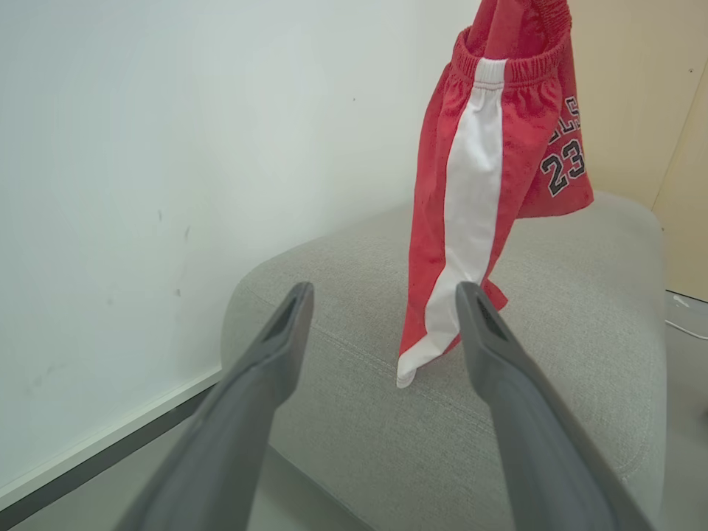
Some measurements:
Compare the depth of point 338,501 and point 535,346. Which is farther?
point 338,501

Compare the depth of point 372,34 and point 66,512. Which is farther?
point 372,34

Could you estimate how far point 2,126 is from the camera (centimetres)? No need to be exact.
38 centimeters

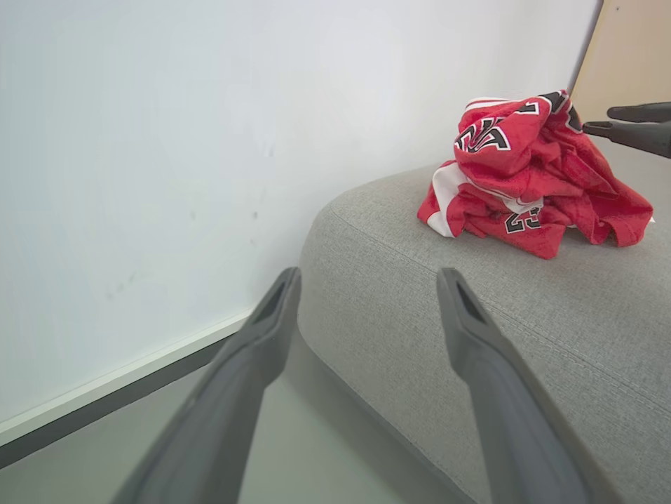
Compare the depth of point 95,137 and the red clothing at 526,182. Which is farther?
point 95,137

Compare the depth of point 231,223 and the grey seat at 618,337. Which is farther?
point 231,223

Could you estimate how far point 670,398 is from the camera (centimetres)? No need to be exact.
22 centimeters

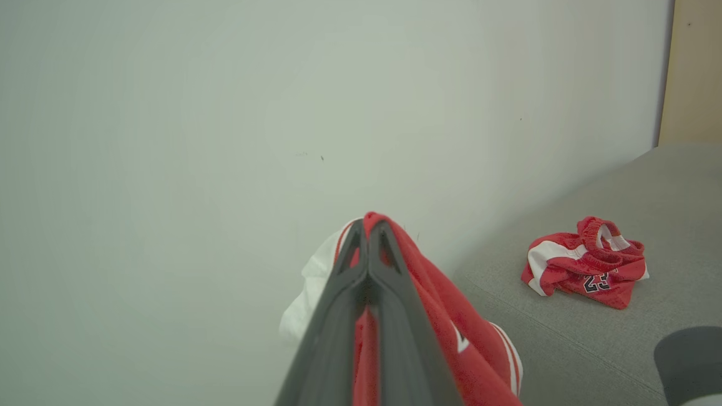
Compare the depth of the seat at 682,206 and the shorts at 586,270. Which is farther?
the seat

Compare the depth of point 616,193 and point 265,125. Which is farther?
point 616,193

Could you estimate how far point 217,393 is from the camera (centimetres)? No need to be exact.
56 centimeters

